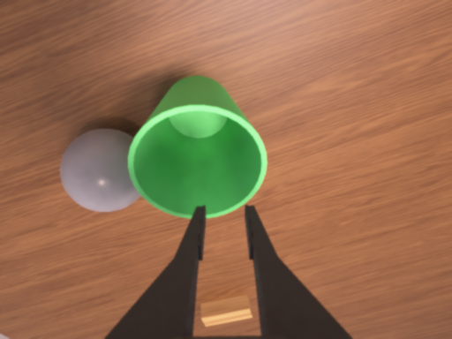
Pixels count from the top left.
How far in front of the end effector tip, along its axis, is the surface at column 224, row 103? Answer: 2.4 cm
How much reach is still needed along the approach axis to get level with the ball at column 99, row 170? Answer: 3.9 cm
Do we move right or left to line up with the cup at column 197, row 152? Answer: left
How far must I push the gripper forward so the fingertips line up with the surface at column 320, row 253? Answer: 14.5 cm
Tell me the sideways distance I'd have to cover to line up with the surface at column 358, row 237. Answer: 17.2 cm to the right
Does the ball at column 99, row 170 appear on the left or right relative to the tool tip? Answer: left
